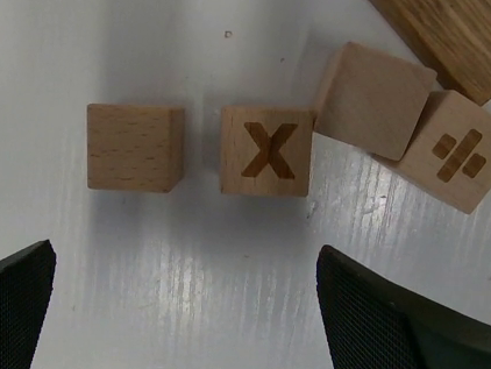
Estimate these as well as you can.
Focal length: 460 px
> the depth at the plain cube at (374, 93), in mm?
The estimated depth of the plain cube at (374, 93) from the camera is 144 mm.
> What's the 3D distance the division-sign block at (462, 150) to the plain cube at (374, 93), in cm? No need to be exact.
The real-world distance between the division-sign block at (462, 150) and the plain cube at (374, 93) is approximately 3 cm.
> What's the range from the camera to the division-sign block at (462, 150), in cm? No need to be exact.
Seen from the camera, the division-sign block at (462, 150) lies at a depth of 14 cm.
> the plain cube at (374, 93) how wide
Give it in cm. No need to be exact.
The plain cube at (374, 93) measures 3 cm across.
